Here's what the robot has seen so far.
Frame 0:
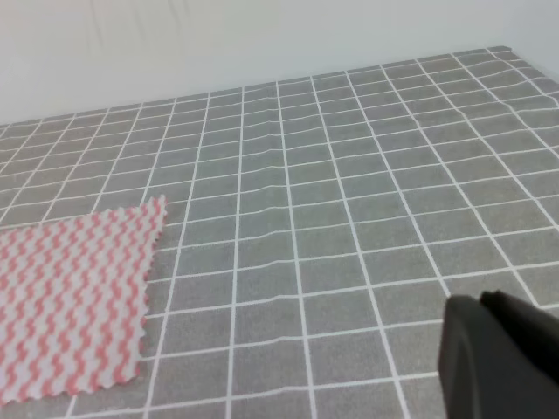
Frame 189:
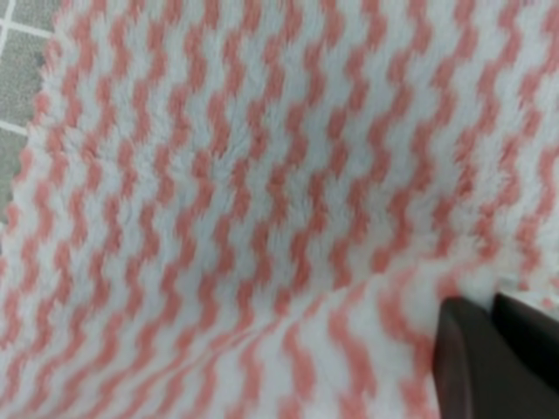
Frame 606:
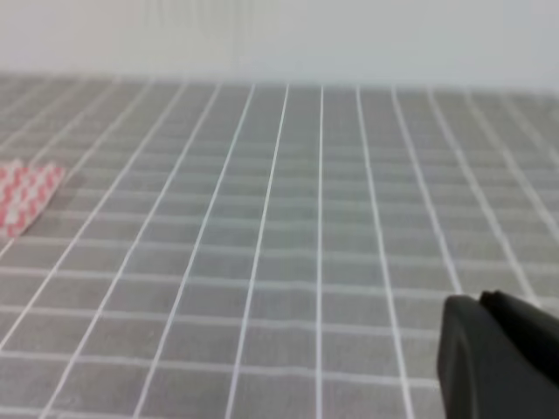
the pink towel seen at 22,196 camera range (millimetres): 463
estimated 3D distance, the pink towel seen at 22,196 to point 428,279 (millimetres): 343
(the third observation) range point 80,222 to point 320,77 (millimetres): 417
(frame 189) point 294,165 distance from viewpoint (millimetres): 161
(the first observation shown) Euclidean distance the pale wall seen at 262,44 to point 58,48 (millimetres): 265
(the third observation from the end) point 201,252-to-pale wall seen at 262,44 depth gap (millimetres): 269
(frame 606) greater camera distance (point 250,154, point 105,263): point 250,154
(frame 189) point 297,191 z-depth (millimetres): 161
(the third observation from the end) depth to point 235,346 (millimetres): 338
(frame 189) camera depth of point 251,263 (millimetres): 164
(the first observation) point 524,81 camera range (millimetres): 608
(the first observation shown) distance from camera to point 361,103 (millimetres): 628
